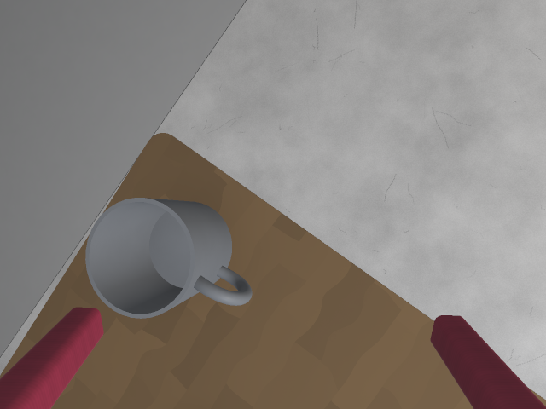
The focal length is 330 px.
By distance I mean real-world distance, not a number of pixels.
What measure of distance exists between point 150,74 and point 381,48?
42.45 inches

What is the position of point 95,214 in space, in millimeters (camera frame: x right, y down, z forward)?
(-643, 35, 1194)

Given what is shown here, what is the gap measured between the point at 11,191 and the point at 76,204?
0.953ft

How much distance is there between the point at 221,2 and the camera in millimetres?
1123

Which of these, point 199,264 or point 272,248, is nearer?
point 199,264

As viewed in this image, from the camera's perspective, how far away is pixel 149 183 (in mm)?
318

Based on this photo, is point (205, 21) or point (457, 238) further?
point (205, 21)

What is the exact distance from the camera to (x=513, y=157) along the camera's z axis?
261 mm

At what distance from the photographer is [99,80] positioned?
1204mm

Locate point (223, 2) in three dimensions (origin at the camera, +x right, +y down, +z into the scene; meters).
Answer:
(-0.166, -0.687, 1.121)

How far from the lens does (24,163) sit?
125.7 centimetres

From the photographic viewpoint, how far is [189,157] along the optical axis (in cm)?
31.1

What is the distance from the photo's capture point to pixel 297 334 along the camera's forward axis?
288 mm

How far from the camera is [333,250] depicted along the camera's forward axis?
0.933 ft

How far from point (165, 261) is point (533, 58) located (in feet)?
1.157

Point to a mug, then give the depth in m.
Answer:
[158, 256], 0.310 m

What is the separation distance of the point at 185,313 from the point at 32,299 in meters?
1.260

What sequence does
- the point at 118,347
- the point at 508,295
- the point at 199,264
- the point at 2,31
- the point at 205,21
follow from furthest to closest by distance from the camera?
the point at 2,31 → the point at 205,21 → the point at 118,347 → the point at 508,295 → the point at 199,264
